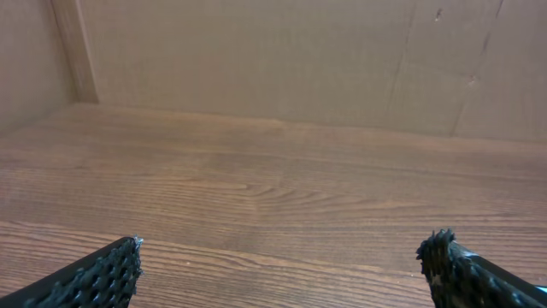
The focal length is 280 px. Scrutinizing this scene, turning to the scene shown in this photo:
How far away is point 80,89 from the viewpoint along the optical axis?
0.654 m

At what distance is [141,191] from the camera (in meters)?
0.391

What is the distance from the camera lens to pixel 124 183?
403 mm

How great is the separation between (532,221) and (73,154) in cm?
70.0

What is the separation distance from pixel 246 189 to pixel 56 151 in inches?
13.68

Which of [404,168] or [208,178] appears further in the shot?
[404,168]

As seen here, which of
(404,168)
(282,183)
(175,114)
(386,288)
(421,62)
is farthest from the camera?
(175,114)

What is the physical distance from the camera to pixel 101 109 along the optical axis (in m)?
0.647

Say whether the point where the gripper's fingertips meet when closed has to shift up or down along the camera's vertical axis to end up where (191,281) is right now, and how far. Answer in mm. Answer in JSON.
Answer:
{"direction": "down", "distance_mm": 91}

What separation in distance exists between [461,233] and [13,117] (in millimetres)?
776

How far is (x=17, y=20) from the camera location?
20.77 inches

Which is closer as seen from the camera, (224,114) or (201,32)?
(201,32)

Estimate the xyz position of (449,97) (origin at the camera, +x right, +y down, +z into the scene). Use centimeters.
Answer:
(36.0, -11.8, 56.7)

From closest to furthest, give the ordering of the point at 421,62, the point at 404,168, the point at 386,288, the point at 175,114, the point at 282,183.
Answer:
the point at 386,288 → the point at 282,183 → the point at 404,168 → the point at 421,62 → the point at 175,114

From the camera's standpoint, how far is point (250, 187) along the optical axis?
40.6 cm

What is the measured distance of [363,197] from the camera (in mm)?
399

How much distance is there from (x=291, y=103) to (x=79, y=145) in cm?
41.6

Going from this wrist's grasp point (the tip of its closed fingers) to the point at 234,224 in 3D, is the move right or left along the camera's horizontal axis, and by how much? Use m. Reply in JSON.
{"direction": "left", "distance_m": 0.048}

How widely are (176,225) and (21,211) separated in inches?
7.83

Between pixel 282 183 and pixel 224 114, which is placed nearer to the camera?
pixel 282 183

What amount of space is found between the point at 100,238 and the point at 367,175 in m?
0.376

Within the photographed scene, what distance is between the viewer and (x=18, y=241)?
305 millimetres

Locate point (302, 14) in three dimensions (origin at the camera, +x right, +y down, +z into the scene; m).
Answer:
(0.053, -0.268, 0.527)

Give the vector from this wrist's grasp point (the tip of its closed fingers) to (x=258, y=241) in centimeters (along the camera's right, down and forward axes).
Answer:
(-1.7, 6.6, 22.4)

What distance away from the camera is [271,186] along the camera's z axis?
1.353 feet

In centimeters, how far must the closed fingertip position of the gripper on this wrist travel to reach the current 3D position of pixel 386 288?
23.1

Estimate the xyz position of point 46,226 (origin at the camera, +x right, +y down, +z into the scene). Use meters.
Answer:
(-0.271, 0.085, 0.326)
